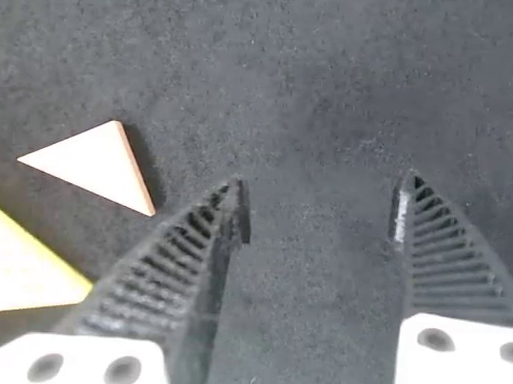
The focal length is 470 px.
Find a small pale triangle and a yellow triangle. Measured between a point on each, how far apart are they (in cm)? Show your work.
Small pale triangle: at (95, 160), depth ≈ 16.5 cm
Yellow triangle: at (9, 272), depth ≈ 16.4 cm
Gap across the image ≈ 4.9 cm
Depth gap = 16.5 − 16.4 = 0.1 cm
Total distance = √(gap across the image² + depth gap²) = √(4.9² + 0.1²) = 4.9 cm
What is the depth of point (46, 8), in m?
0.17
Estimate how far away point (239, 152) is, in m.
0.17
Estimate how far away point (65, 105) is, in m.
0.17
